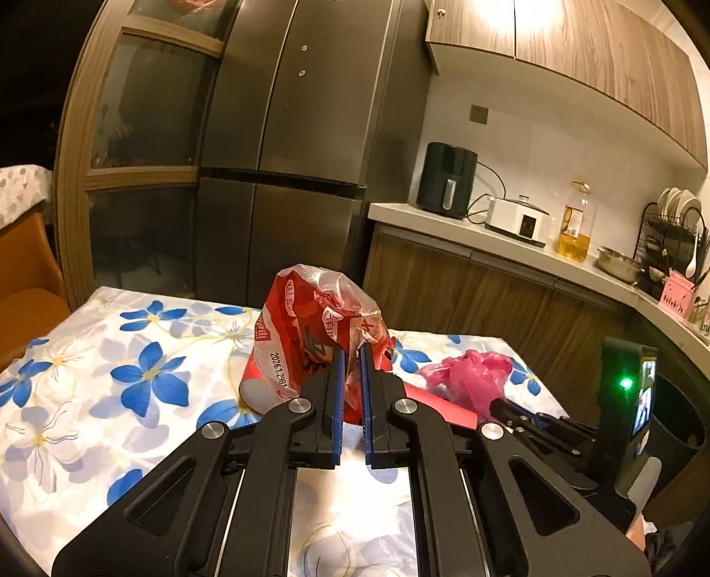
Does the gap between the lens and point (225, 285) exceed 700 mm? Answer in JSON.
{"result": true}
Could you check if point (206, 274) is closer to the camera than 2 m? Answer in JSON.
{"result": true}
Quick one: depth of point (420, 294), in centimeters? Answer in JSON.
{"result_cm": 87.2}
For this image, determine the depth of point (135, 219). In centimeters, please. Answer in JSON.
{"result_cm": 79.6}
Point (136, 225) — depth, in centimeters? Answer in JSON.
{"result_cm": 81.6}
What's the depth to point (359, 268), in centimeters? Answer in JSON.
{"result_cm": 91.9}
